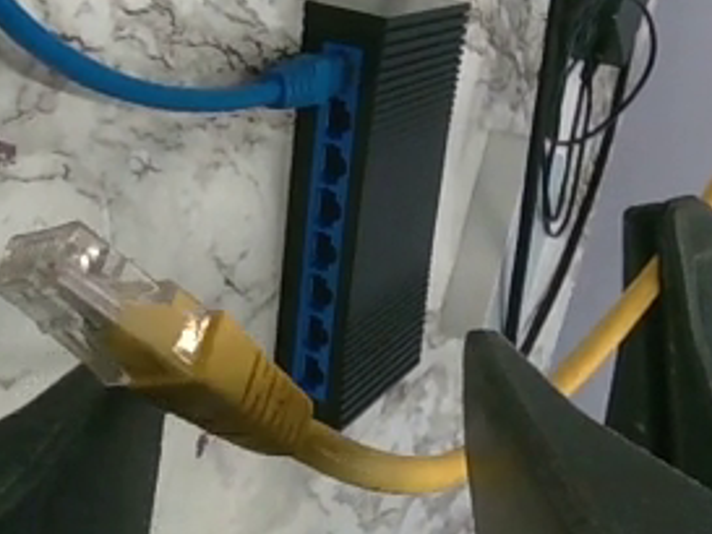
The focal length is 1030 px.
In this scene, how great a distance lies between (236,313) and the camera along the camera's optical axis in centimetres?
31.8

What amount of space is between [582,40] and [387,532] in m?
0.275

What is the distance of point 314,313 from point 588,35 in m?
0.282

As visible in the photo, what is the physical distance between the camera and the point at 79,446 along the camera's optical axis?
0.101m

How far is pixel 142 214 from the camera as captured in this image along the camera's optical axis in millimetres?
262

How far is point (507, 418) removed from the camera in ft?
0.354

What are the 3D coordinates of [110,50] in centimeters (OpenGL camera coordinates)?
(-5.7, 5.0, -23.4)

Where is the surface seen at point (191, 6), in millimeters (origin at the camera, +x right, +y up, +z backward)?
(-42, 66, -256)

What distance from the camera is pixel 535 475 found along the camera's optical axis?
9.1 centimetres

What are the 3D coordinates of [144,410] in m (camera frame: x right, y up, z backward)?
(-0.026, -0.018, -0.128)

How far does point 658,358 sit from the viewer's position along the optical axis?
0.768 feet

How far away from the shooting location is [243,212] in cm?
30.6

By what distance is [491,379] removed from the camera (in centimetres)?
12.1

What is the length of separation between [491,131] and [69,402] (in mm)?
396

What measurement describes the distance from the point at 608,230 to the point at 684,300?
53.5cm

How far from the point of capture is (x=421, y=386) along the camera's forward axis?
49.6 centimetres

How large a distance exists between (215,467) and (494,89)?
23.2 centimetres
